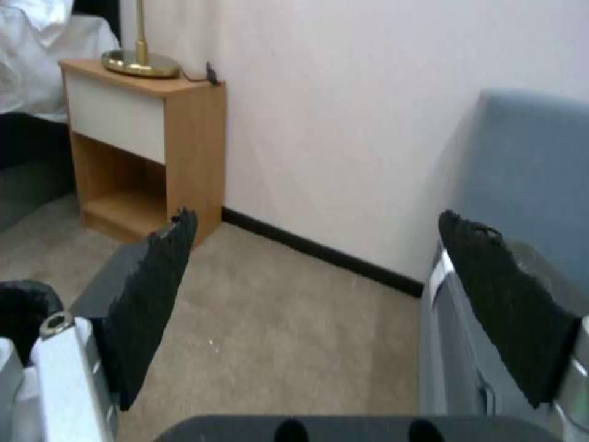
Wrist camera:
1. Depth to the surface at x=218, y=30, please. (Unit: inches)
41.1 inches
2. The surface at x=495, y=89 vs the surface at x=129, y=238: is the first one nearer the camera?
yes
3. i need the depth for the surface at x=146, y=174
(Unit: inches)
50.4 inches
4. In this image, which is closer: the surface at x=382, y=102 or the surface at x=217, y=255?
the surface at x=382, y=102
